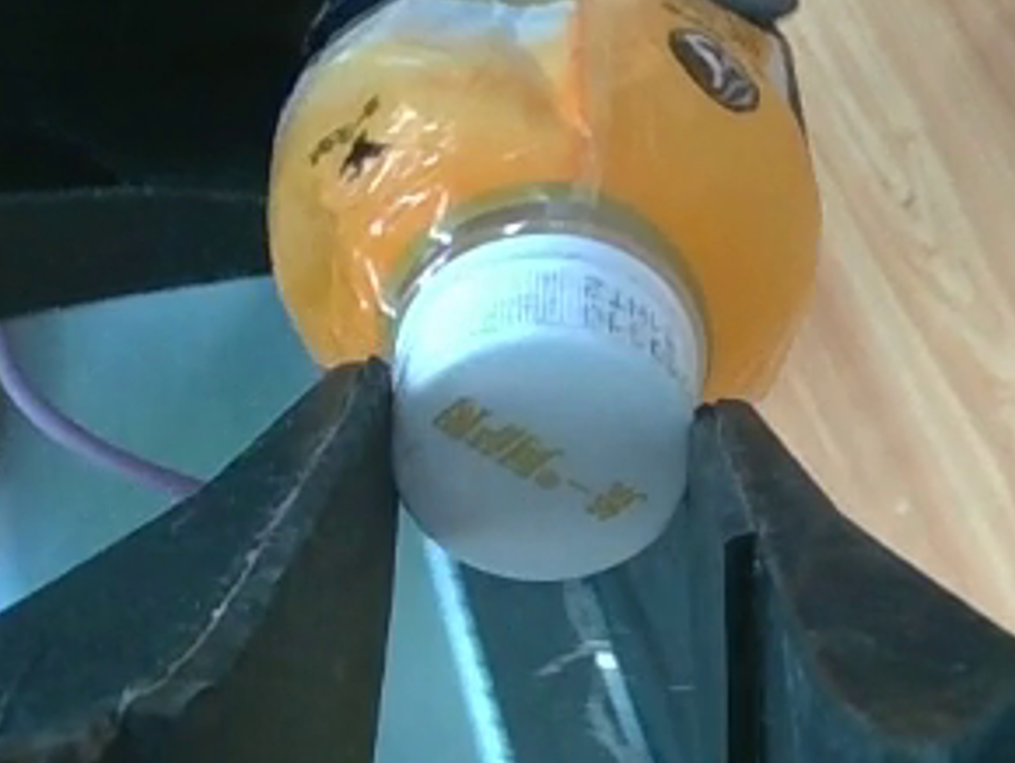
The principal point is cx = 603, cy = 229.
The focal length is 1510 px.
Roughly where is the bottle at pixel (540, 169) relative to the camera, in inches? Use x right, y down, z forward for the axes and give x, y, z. (-0.3, -0.2, 6.0)
